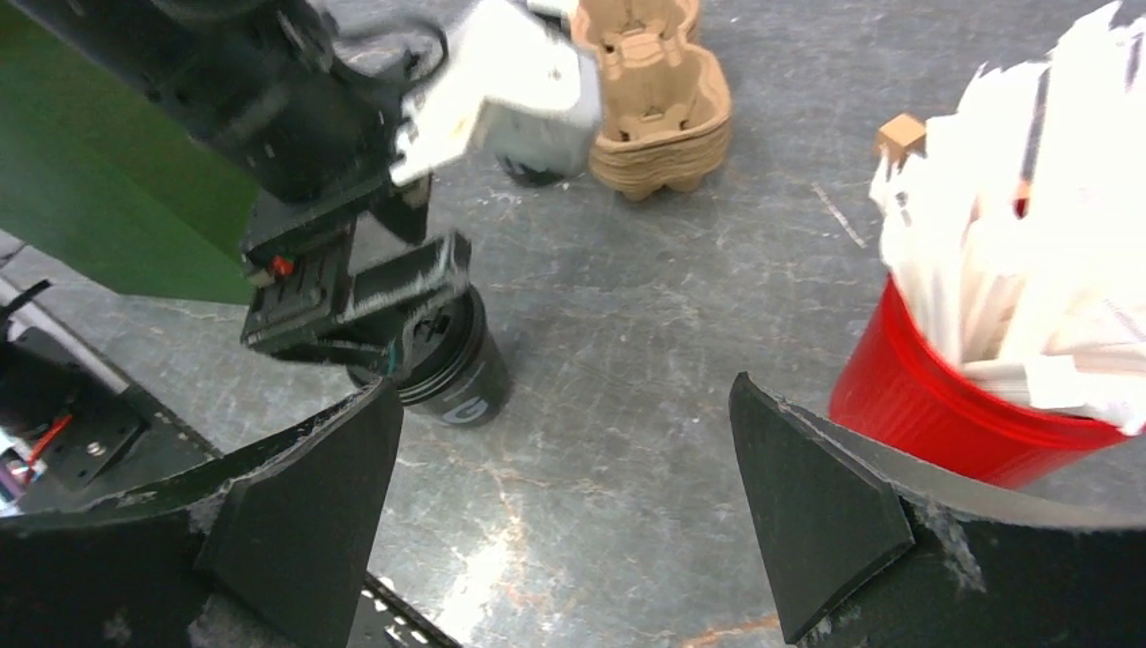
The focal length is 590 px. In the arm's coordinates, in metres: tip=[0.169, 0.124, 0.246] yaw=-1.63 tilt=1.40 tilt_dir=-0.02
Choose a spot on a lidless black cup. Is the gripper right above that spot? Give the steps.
Lidless black cup: at (456, 388)
Where the gripper would land: (647, 541)
Gap right in the image ≈ -0.098 m
Gap up in the image ≈ 0.074 m
Image right, in the arm's axes = (cos(yaw), sin(yaw)) = (cos(-1.63), sin(-1.63)) = (-0.059, -0.998)
Image up, in the arm's axes = (-sin(yaw), cos(yaw)) = (0.998, -0.059)
Move = gap right × image right + gap up × image up = -0.098 × (-0.059, -0.998) + 0.074 × (0.998, -0.059) = (0.080, 0.093) m
New position = tip + move = (0.169, 0.124) + (0.080, 0.093) = (0.249, 0.217) m
Distance to move = √(0.080² + 0.093²) = 0.123 m
Lined up (within 0.02 m)? 0.123 ≥ 0.02, so no
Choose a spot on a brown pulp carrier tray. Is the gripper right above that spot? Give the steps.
Brown pulp carrier tray: at (666, 134)
Where the gripper would land: (647, 541)
Gap right in the image ≈ 0.037 m
Gap up in the image ≈ 0.251 m
Image right, in the arm's axes = (cos(yaw), sin(yaw)) = (cos(-1.63), sin(-1.63)) = (-0.059, -0.998)
Image up, in the arm's axes = (-sin(yaw), cos(yaw)) = (0.998, -0.059)
Move = gap right × image right + gap up × image up = 0.037 × (-0.059, -0.998) + 0.251 × (0.998, -0.059) = (0.248, -0.052) m
New position = tip + move = (0.169, 0.124) + (0.248, -0.052) = (0.417, 0.072) m
Distance to move = √(0.248² + (-0.052)²) = 0.253 m
Lined up (within 0.02 m)? 0.253 ≥ 0.02, so no
